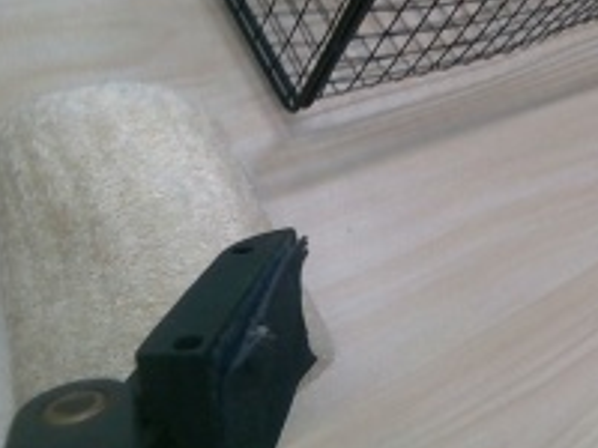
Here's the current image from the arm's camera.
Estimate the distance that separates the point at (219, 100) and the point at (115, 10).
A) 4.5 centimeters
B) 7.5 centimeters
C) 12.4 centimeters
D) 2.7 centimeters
A) 4.5 centimeters
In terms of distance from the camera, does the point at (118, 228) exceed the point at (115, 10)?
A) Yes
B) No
B) No
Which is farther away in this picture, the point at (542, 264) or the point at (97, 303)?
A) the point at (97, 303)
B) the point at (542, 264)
B) the point at (542, 264)
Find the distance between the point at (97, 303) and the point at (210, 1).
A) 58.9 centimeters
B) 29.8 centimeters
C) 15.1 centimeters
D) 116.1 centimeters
C) 15.1 centimeters
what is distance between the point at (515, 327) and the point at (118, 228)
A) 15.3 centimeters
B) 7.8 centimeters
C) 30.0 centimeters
A) 15.3 centimeters
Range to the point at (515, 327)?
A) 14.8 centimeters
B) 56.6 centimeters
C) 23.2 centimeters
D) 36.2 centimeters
C) 23.2 centimeters
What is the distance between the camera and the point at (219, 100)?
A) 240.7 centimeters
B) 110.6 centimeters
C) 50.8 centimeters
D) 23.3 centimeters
D) 23.3 centimeters
